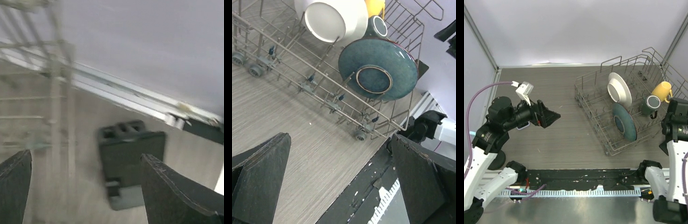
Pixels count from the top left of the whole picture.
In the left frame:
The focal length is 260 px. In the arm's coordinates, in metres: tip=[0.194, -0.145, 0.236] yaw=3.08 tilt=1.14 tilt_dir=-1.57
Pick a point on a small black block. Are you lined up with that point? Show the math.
Small black block: at (128, 162)
Where the gripper would land if it went straight down: (104, 179)
Error right in the picture ≈ 0.028 m
Error up in the picture ≈ 0.017 m
Picture right, in the arm's axes = (cos(yaw), sin(yaw)) = (cos(3.08), sin(3.08)) = (-0.998, 0.062)
Picture up, in the arm's axes = (-sin(yaw), cos(yaw)) = (-0.062, -0.998)
Move = error right × picture right + error up × picture up = 0.028 × (-0.998, 0.062) + 0.017 × (-0.062, -0.998) = (-0.029, -0.015) m
Goal = tip + move = (0.194, -0.145) + (-0.029, -0.015) = (0.165, -0.160) m
Length of the move = √((-0.029)² + (-0.015)²) = 0.033 m
Lined up (within 0.02 m)? 0.033 ≥ 0.02, so no
